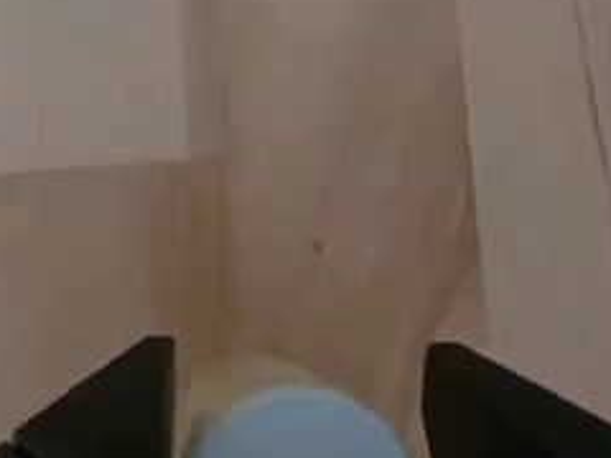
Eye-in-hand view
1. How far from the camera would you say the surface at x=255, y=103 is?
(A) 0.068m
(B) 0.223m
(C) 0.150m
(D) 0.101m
(C)
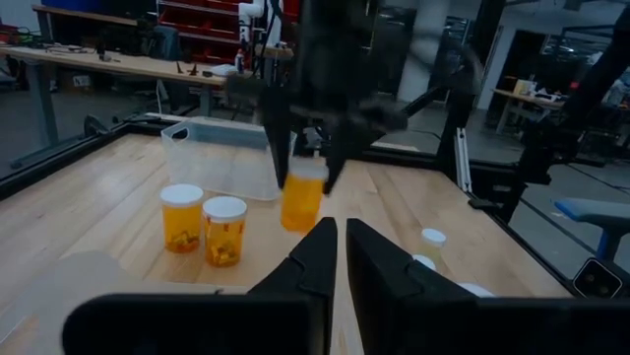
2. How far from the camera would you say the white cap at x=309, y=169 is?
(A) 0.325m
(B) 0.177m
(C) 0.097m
(A)
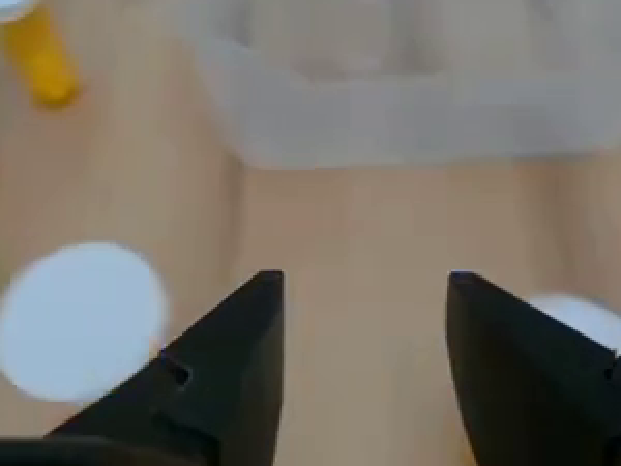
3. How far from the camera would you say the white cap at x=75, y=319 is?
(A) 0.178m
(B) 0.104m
(A)
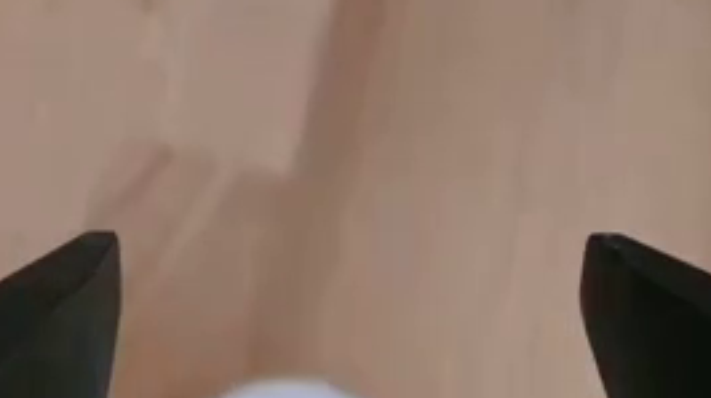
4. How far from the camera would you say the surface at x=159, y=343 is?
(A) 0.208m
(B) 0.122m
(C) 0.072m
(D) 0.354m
(A)
